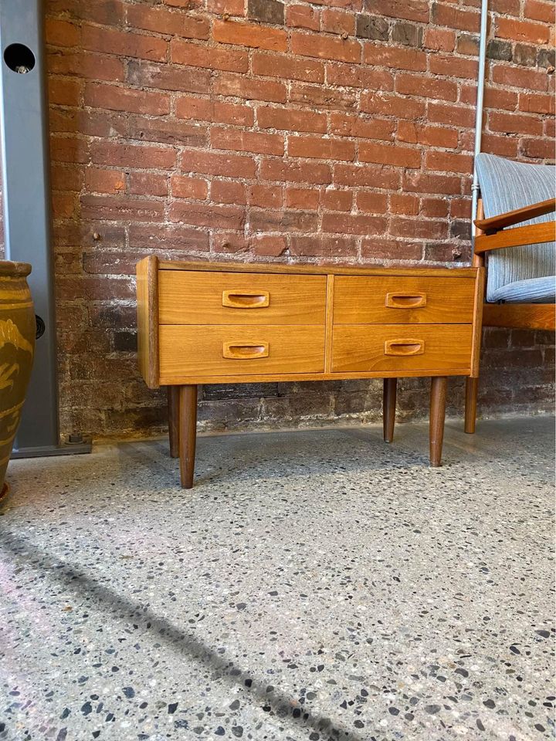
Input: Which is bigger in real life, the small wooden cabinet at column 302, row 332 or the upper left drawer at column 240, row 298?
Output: small wooden cabinet
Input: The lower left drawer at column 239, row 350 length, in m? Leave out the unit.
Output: 0.34
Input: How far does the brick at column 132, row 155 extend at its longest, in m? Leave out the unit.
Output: 0.21
